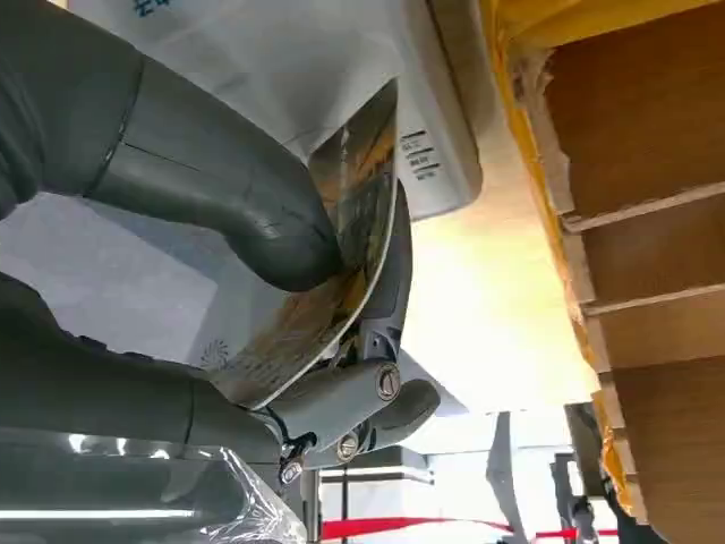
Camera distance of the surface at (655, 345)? ~188 millimeters
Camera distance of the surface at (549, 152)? ~97 millimeters
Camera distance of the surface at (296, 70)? ~135 millimeters
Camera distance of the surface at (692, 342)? ~186 millimeters
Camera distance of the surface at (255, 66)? ~133 millimeters
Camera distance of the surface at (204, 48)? ~127 millimeters
